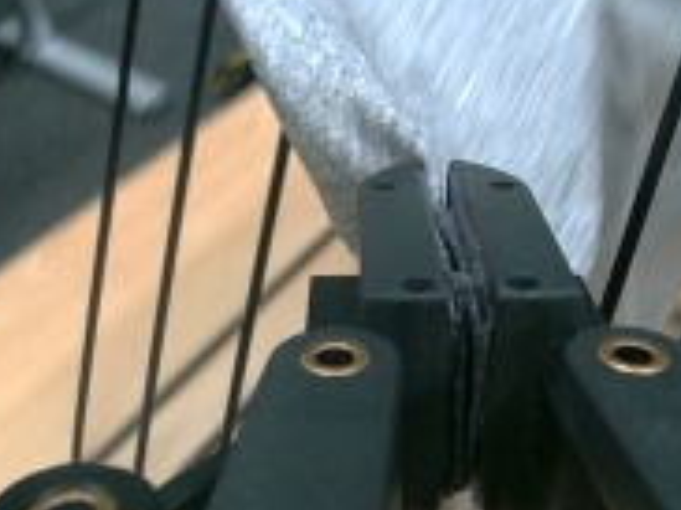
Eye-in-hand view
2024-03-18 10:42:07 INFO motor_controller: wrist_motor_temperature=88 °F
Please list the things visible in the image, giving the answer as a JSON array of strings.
["black gripper", "grey fabric", "pale wooden surface", "thin black rods or cables", "brass-coloured rings", "dark floor", "grey metallic-looking object in the background"]
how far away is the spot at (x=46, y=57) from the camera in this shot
roughly 1679 mm
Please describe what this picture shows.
The picture shows a close view of a black robotic gripper holding a piece of light grey fabric above a pale wooden surface, with several thin black rods or cables nearby.
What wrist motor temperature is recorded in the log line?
The recorded wrist motor temperature is 88 °F.
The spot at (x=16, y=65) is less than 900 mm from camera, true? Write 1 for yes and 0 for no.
0
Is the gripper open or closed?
The gripper is closed on the fabric.
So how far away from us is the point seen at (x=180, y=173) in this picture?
roughly 385 mm
